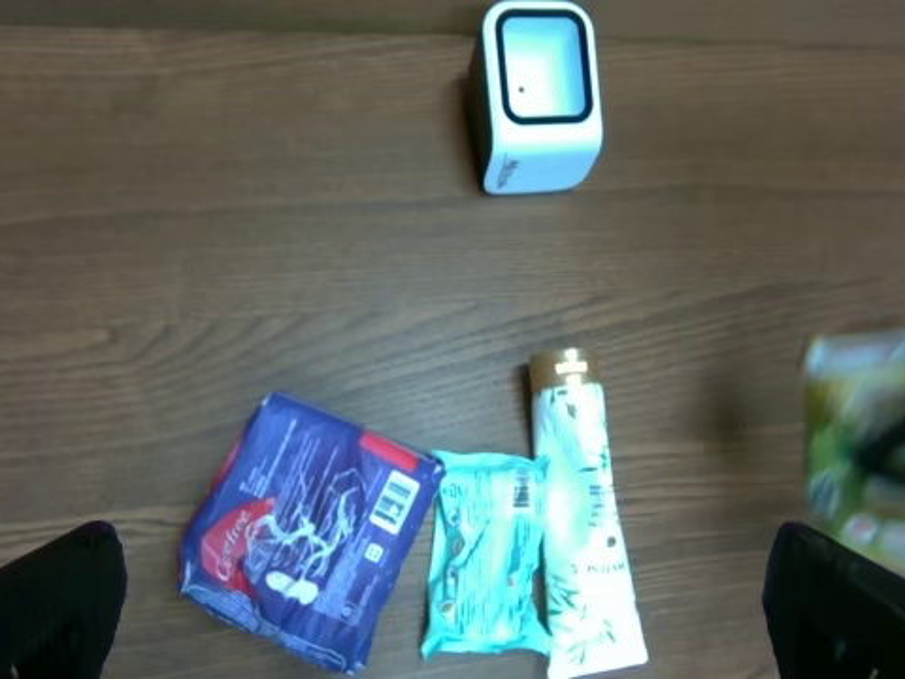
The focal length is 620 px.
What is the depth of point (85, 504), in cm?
38.3
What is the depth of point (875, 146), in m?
0.597
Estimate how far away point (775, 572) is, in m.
0.087
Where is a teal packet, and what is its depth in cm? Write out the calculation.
Position in the image: (483, 621)
Endpoints: (432, 554), (540, 554)
Size in pixels = 540 - 432 = 108 px
Actual size: about 7.0 cm
Distance from the camera = focal length * actual size / size in pixels = 620 * 7.0 / 108 = 40.2 cm
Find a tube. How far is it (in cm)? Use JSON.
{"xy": [589, 576], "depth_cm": 38.9}
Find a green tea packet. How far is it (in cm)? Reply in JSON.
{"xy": [870, 368], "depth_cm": 36.2}
